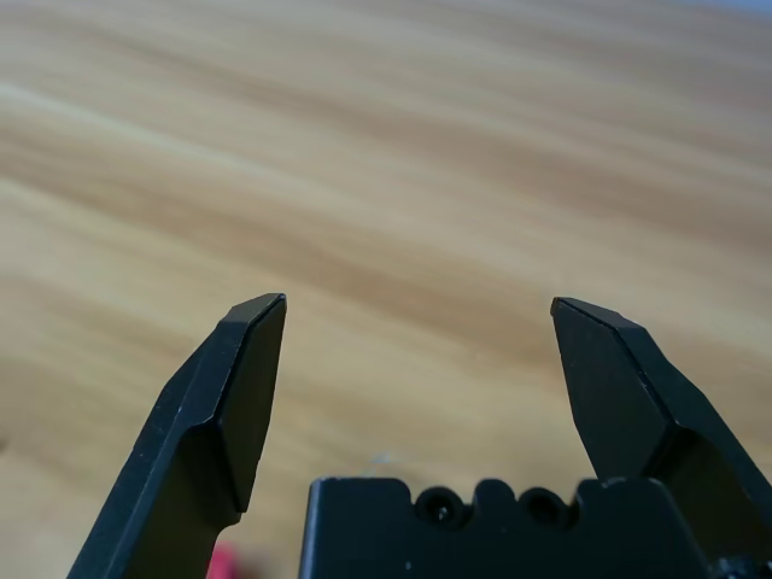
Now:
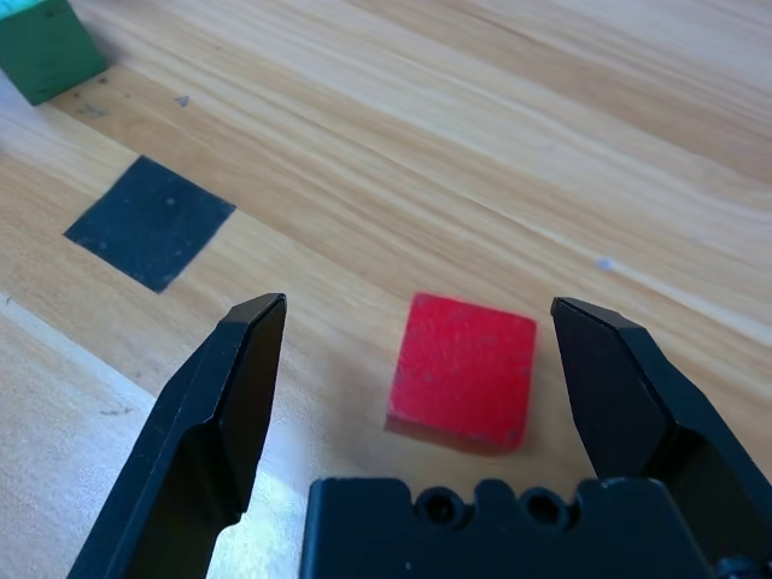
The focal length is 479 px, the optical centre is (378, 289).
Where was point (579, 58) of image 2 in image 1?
[356, 264]
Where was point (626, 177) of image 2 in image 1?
[391, 367]
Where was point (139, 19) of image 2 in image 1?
out of view
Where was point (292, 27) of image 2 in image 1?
[103, 253]
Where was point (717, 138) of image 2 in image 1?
[466, 323]
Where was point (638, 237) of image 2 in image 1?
[400, 422]
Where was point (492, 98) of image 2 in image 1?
hidden
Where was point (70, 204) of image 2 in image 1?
out of view
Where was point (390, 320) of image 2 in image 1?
hidden
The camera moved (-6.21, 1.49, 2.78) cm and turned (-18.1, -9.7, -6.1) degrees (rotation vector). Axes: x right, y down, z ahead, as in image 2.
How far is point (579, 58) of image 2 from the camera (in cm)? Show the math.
Match in image 1: (356, 264)
Lens distortion: small
Without the rotation = (356, 264) rotated by (18.1, 9.7, 6.1) degrees = (451, 106)
Parallax in x = 451 - 579 = -128 px
Pixels from centre = 451 - 378 = 73 px
Depth = (focal length · move right - pixels from centre · move ahead) / parallax = (479 · (-6.21) - 73 · 2.78) / (-128) = (-2974.59 - 202.94) / (-128) = -3177.53 / (-128) = 24.8 cm
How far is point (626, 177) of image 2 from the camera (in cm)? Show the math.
Match in image 1: (391, 367)
Lens distortion: small
Without the rotation = (391, 367) rotated by (18.1, 9.7, 6.1) degrees = (473, 220)
Parallax in x = 473 - 626 = -153 px
Pixels from centre = 473 - 378 = 95 px
Depth = (focal length · move right - pixels from centre · move ahead) / parallax = (479 · (-6.21) - 95 · 2.78) / (-153) = (-2974.59 - 264.1) / (-153) = -3238.69 / (-153) = 21.2 cm
